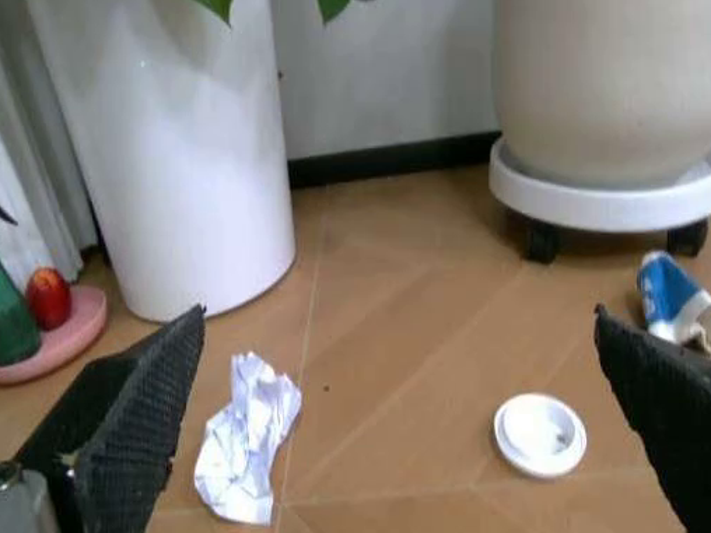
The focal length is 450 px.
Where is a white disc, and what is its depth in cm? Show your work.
Location: (540, 435)
Edge pixels: (510, 464), (568, 405)
Span in the image = √((568 − 510)² + (464 − 405)²) = 83 px
True span ≈ 9.1 cm
Distance = focal length × true span ÷ span in the image = 450 × 9.1 ÷ 83 = 49.3 cm
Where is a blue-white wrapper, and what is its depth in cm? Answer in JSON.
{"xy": [672, 301], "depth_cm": 59.3}
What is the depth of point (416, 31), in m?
1.084
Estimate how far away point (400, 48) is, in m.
1.098
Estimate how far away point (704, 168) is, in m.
0.711
